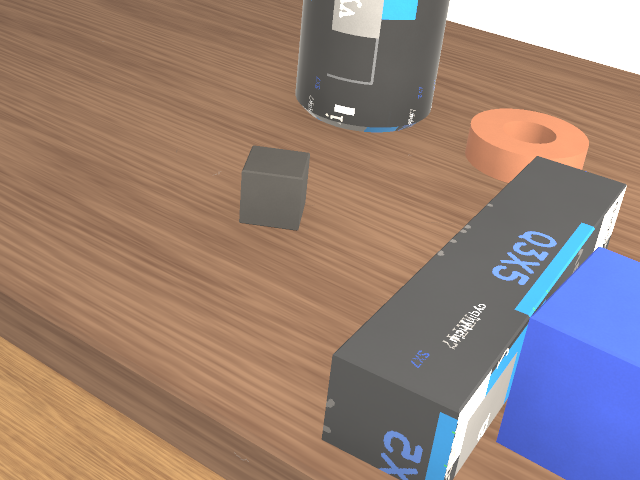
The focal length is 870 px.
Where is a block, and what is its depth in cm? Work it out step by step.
Pixel: (274, 187)
Edges: (268, 226), (278, 149)
Size in the image = √((278 − 268)² + (226 − 149)²) = 78 px
True size ≈ 4.0 cm
Distance = focal length × true size ÷ size in the image = 870 × 4.0 ÷ 78 = 44.6 cm
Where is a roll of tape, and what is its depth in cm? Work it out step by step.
Pixel: (515, 154)
Edges: (466, 146), (588, 146)
Size in the image = 588 − 466 = 122 px
True size ≈ 7.0 cm
Distance = focal length × true size ÷ size in the image = 870 × 7.0 ÷ 122 = 49.9 cm
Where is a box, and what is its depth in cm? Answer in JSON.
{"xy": [464, 325], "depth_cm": 30.6}
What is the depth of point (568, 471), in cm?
29.9
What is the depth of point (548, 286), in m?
0.333
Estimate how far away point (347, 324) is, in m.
0.367
